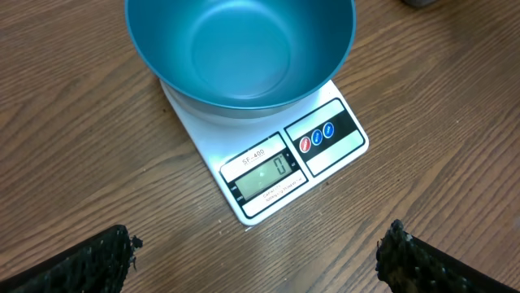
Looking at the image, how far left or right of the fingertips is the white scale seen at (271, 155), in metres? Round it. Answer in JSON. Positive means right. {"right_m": 0.01}
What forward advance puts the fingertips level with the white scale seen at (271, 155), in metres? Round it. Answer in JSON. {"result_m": 0.15}
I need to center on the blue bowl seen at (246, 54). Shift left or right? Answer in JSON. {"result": "left"}
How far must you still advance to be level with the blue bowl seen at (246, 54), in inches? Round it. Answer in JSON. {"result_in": 8}
